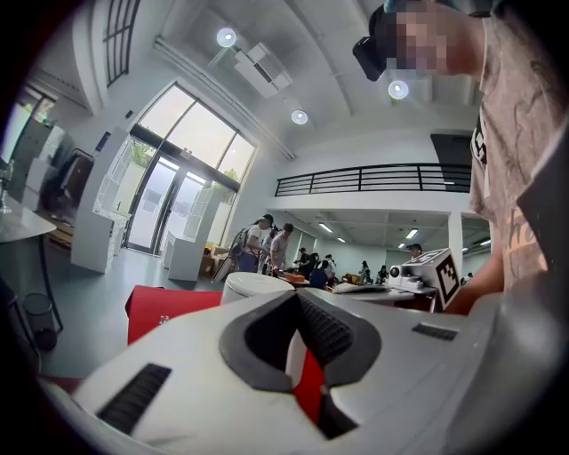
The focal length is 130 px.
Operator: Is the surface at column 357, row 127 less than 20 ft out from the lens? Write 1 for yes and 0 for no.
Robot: 1
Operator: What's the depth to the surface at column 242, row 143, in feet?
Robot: Roughly 10.7 ft from the viewpoint.
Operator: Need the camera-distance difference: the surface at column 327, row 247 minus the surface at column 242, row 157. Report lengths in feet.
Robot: The surface at column 327, row 247 is 6.2 ft farther back.
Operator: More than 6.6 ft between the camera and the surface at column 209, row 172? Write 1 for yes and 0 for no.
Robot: 1
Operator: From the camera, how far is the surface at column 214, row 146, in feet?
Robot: Maybe 9.2 ft.
